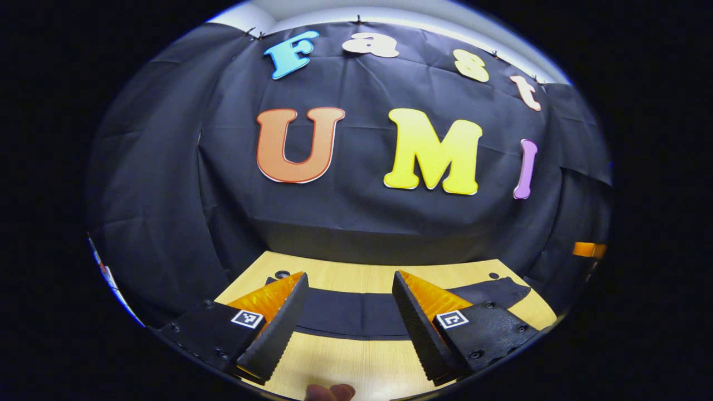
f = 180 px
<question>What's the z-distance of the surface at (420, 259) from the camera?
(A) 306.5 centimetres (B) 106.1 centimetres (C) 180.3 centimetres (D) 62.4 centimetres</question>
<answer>(D) 62.4 centimetres</answer>
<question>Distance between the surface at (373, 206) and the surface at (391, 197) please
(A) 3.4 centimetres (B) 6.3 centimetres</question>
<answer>(B) 6.3 centimetres</answer>
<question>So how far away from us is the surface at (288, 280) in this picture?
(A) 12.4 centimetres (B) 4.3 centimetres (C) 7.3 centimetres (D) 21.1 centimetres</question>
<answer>(A) 12.4 centimetres</answer>
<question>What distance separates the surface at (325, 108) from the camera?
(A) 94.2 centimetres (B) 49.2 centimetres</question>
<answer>(B) 49.2 centimetres</answer>
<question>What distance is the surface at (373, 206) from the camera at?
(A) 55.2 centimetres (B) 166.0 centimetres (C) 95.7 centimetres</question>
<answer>(A) 55.2 centimetres</answer>
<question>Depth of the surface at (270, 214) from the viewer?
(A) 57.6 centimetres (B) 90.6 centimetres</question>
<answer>(A) 57.6 centimetres</answer>
